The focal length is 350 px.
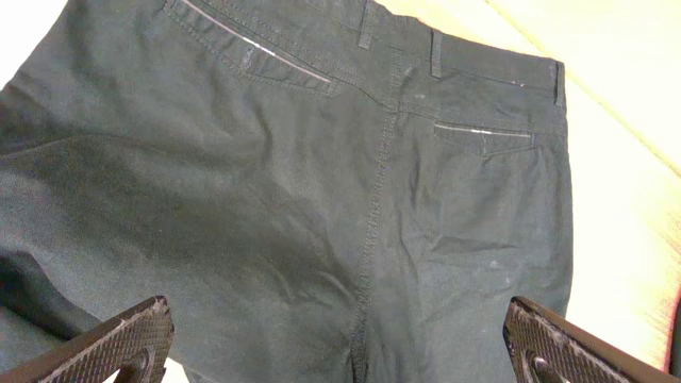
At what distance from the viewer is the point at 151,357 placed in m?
0.085

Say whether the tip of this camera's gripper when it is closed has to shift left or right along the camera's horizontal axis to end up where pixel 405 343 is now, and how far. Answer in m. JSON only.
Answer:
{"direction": "right", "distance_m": 0.060}

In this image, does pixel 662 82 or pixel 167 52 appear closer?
pixel 167 52

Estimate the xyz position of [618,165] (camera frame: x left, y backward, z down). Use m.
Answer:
(-0.383, -0.471, -0.037)

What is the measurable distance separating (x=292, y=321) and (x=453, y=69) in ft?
0.964

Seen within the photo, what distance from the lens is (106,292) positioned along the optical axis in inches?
8.38

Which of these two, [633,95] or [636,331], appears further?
[636,331]

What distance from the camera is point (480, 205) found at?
1.189 ft

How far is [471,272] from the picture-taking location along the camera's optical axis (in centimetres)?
34.8

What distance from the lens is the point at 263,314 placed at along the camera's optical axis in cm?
25.0

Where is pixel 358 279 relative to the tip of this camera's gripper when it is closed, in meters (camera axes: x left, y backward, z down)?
(-0.016, -0.202, 0.041)

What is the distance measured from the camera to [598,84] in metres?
0.429

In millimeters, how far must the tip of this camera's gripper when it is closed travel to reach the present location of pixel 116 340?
52

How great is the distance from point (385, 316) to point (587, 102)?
392mm

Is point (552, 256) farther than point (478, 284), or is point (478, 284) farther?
point (552, 256)

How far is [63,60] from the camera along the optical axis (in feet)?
0.750

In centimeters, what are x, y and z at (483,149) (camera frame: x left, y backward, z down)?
(-15.4, -37.2, -4.6)

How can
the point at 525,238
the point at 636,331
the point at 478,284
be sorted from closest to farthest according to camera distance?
the point at 478,284 → the point at 525,238 → the point at 636,331

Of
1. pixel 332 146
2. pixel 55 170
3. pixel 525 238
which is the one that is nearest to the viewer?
pixel 55 170

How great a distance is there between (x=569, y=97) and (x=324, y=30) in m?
0.332

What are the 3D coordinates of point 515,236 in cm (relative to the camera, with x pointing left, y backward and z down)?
(-19.2, -37.8, 4.9)

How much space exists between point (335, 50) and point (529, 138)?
250 millimetres

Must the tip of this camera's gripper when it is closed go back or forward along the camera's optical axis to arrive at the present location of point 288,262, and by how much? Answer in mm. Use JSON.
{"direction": "forward", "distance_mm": 179}

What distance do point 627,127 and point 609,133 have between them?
0.129 feet

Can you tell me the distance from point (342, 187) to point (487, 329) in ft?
0.693

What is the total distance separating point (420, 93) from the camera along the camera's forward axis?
13.59 inches

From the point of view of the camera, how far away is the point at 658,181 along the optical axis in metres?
0.509
